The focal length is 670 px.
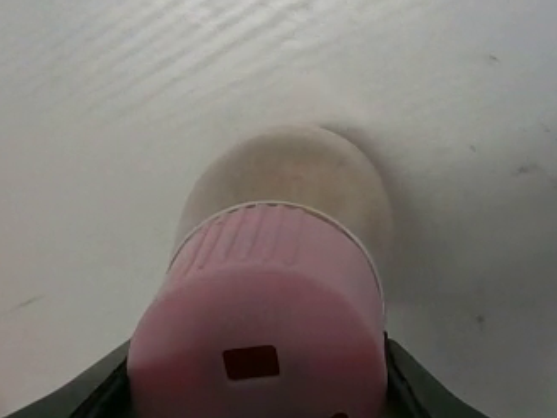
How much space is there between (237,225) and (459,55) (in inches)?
4.76

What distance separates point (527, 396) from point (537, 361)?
0.049 ft

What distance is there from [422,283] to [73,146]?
0.138m

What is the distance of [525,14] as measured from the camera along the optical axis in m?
0.206

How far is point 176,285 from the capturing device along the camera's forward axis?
4.48 inches

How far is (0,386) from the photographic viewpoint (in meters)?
0.288

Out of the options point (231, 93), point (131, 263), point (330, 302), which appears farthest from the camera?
point (131, 263)

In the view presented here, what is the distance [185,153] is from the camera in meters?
0.242

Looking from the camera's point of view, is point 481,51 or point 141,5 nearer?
point 481,51

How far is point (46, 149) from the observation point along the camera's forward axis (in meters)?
0.255

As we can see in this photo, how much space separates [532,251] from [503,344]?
0.117 ft

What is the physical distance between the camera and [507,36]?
20.9 cm

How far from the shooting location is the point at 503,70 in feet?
0.693

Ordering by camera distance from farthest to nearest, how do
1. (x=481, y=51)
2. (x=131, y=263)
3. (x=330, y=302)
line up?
(x=131, y=263)
(x=481, y=51)
(x=330, y=302)

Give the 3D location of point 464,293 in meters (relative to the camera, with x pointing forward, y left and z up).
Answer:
(0.230, -0.065, -0.030)

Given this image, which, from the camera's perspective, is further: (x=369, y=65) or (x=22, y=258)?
(x=22, y=258)

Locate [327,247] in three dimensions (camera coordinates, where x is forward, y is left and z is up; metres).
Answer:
(0.120, -0.009, -0.007)

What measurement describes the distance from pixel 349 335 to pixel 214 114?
142mm

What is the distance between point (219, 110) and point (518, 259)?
115 mm

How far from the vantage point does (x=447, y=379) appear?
23.9 cm

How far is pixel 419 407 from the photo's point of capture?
0.325 ft

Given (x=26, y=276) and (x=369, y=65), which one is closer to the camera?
(x=369, y=65)

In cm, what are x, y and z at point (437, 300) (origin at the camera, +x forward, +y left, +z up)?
(23.3, -5.7, -3.3)
